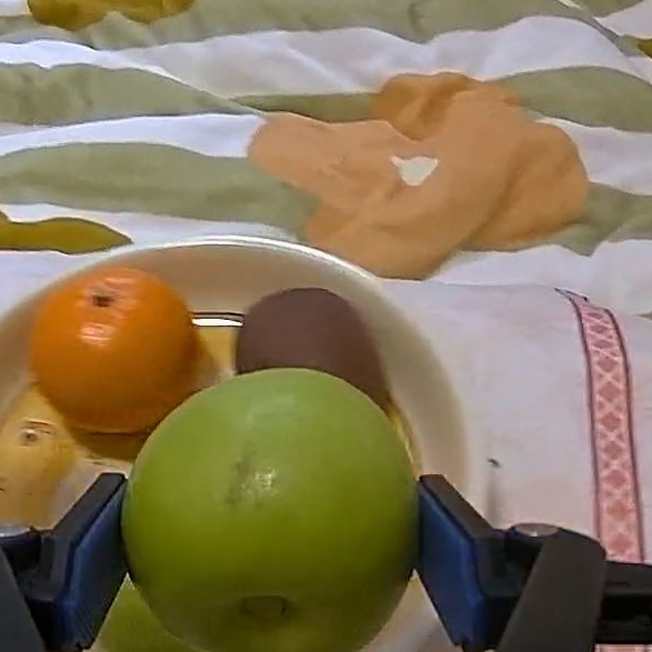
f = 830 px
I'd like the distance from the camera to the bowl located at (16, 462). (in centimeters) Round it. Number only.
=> 30
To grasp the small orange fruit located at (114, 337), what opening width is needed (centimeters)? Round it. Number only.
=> 6
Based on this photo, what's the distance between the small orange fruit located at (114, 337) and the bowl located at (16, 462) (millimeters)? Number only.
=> 68
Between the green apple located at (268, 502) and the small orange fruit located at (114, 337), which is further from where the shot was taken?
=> small orange fruit
